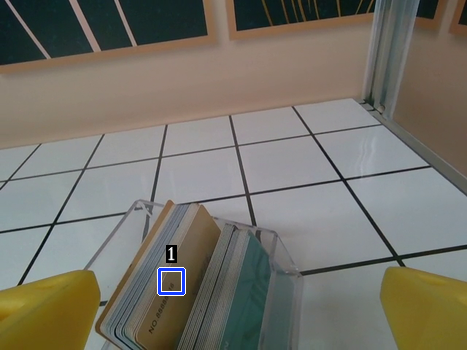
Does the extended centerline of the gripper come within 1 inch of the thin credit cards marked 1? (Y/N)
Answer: N
